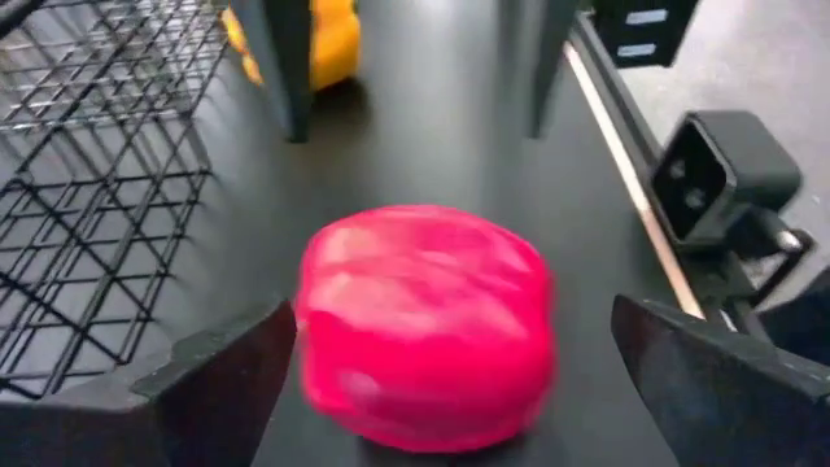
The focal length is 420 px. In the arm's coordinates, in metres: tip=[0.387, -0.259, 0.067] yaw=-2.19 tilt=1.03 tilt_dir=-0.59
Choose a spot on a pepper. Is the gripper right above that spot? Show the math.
Pepper: pixel (423, 324)
Spot straight below the gripper: (457, 318)
Offset right in the picture ≈ -0.009 m
Offset up in the picture ≈ -0.001 m
Picture right, in the arm's axes = (cos(yaw), sin(yaw)) = (cos(-2.19), sin(-2.19)) = (-0.580, -0.814)
Picture up, in the arm's axes = (-sin(yaw), cos(yaw)) = (0.814, -0.580)
Move = offset right × picture right + offset up × picture up = -0.009 × (-0.580, -0.814) + (-0.001) × (0.814, -0.580) = (0.004, 0.008) m
New position = tip + move = (0.387, -0.259) + (0.004, 0.008) = (0.391, -0.251) m
Length of the move = √(0.004² + 0.008²) = 0.009 m
Lined up (within 0.02 m)? 0.009 < 0.02, so yes
